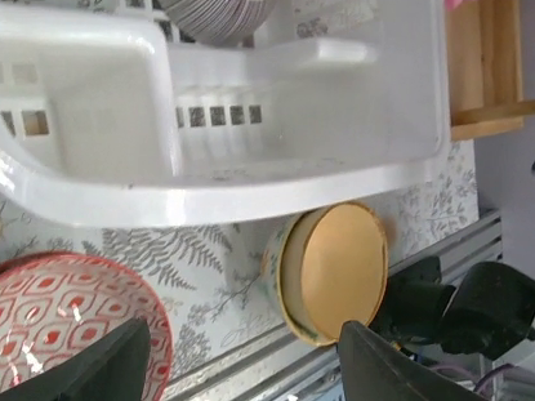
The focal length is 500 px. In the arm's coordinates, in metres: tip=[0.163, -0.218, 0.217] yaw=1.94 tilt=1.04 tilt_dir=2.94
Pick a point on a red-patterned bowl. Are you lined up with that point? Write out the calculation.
Red-patterned bowl: pixel (47, 307)
Spot straight below the gripper: (34, 286)
Offset right in the image ≈ 0.010 m
Offset up in the image ≈ -0.013 m
Image right, in the arm's axes = (cos(yaw), sin(yaw)) = (cos(1.94), sin(1.94)) = (-0.361, 0.933)
Image up, in the arm's axes = (-sin(yaw), cos(yaw)) = (-0.933, -0.361)
Move = offset right × image right + offset up × image up = 0.010 × (-0.361, 0.933) + (-0.013) × (-0.933, -0.361) = (0.009, 0.014) m
Target = tip + move = (0.163, -0.218) + (0.009, 0.014) = (0.172, -0.204) m
Distance to move = √(0.009² + 0.014²) = 0.017 m
Lined up (within 0.02 m)? 0.017 < 0.02, so yes
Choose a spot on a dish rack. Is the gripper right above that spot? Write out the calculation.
Dish rack: pixel (98, 123)
Spot straight below the gripper: (34, 286)
Offset right in the image ≈ 0.028 m
Offset up in the image ≈ 0.089 m
Image right, in the arm's axes = (cos(yaw), sin(yaw)) = (cos(1.94), sin(1.94)) = (-0.361, 0.933)
Image up, in the arm's axes = (-sin(yaw), cos(yaw)) = (-0.933, -0.361)
Move = offset right × image right + offset up × image up = 0.028 × (-0.361, 0.933) + 0.089 × (-0.933, -0.361) = (-0.093, -0.006) m
Target = tip + move = (0.163, -0.218) + (-0.093, -0.006) = (0.070, -0.224) m
Distance to move = √((-0.093)² + (-0.006)²) = 0.093 m
Lined up (within 0.02 m)? 0.093 ≥ 0.02, so no
